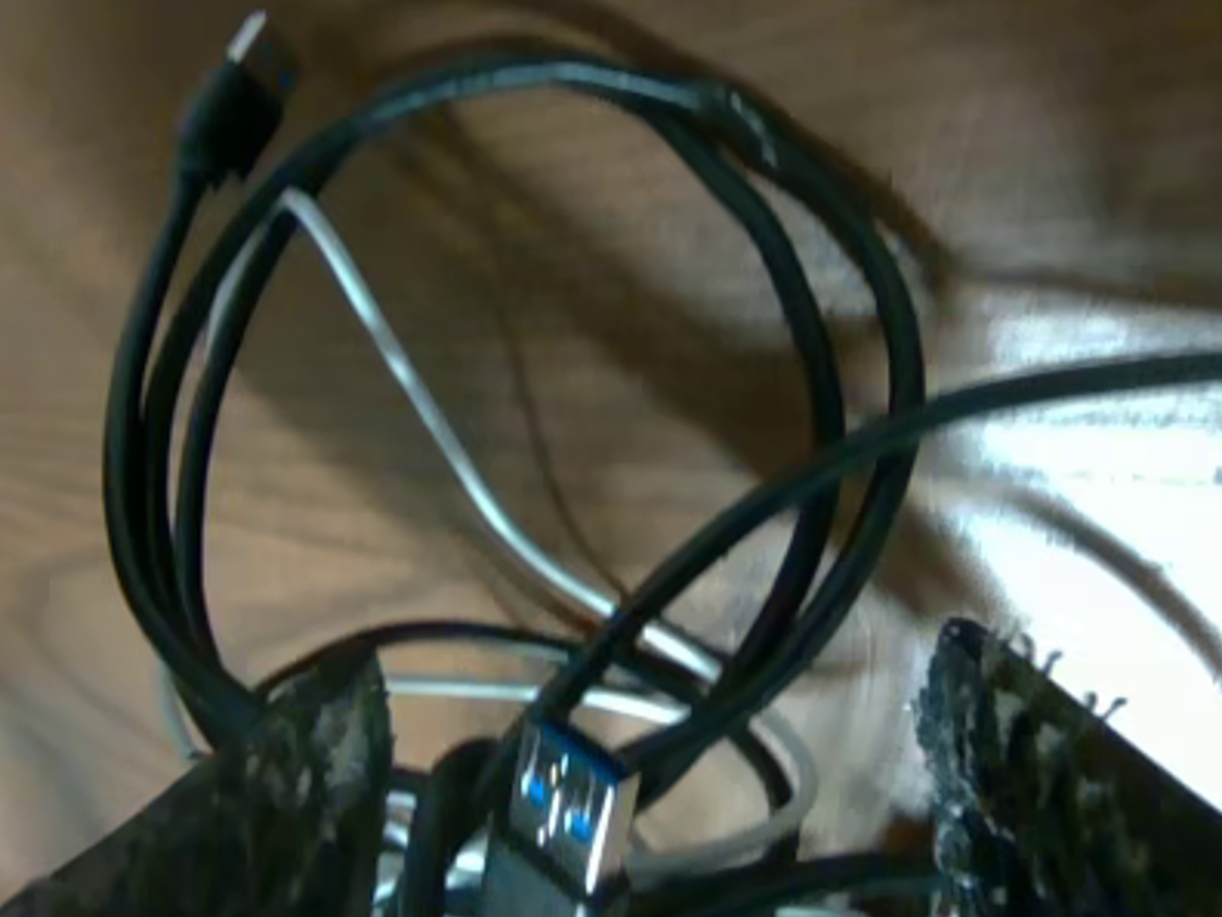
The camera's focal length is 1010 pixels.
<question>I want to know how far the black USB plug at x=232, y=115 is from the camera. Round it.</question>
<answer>Around 19 centimeters.</answer>
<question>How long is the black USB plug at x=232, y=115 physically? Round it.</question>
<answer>Around 3 centimeters.</answer>
